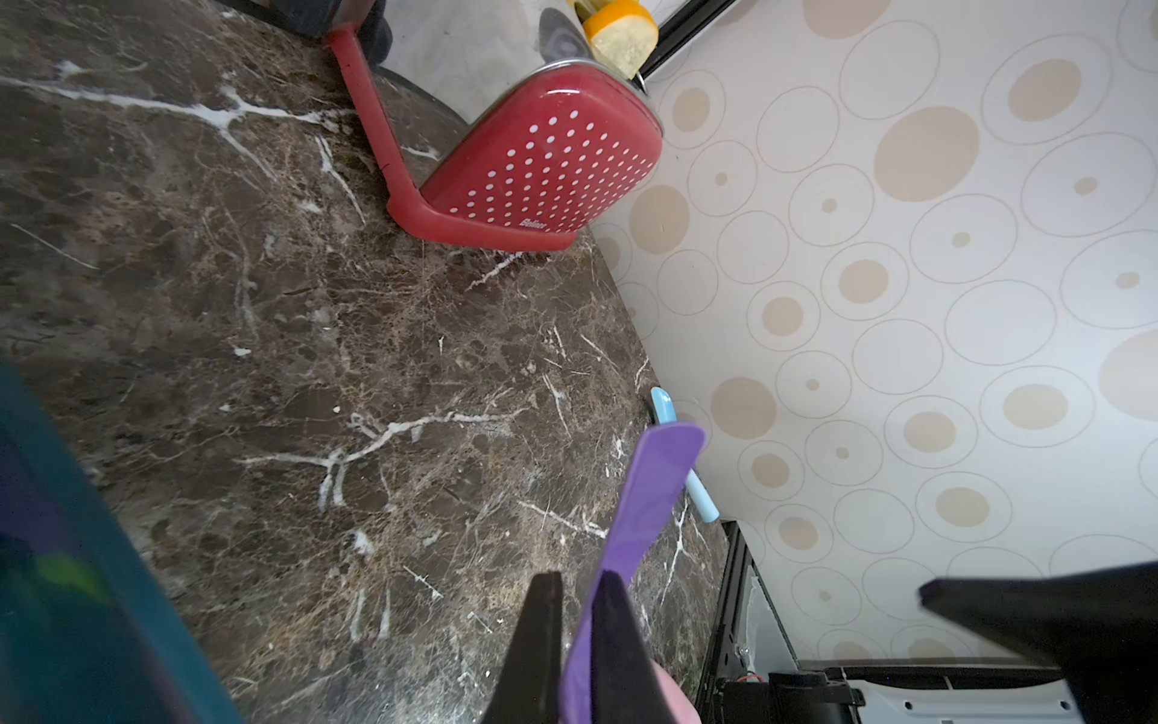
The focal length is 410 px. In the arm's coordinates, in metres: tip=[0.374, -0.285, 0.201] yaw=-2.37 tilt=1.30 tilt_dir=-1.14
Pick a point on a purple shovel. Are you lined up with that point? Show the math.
Purple shovel: at (669, 446)
Going straight down, the gripper lands at: (267, 646)
Offset right in the image ≈ -0.009 m (measured parallel to the ground, though from here the point appears right of the landing spot)
Offset up in the image ≈ 0.020 m
Image right, in the arm's axes = (cos(yaw), sin(yaw)) = (cos(-2.37), sin(-2.37)) = (-0.717, -0.697)
Image up, in the arm's axes = (-sin(yaw), cos(yaw)) = (0.697, -0.717)
Move = offset right · image right + offset up · image up = -0.009 · (-0.717, -0.697) + 0.020 · (0.697, -0.717) = (0.020, -0.008) m
New position = tip + move = (0.374, -0.285) + (0.020, -0.008) = (0.394, -0.293) m
Distance to move = √(0.020² + (-0.008)²) = 0.022 m
Lined up (within 0.02 m)? 0.022 ≥ 0.02, so no
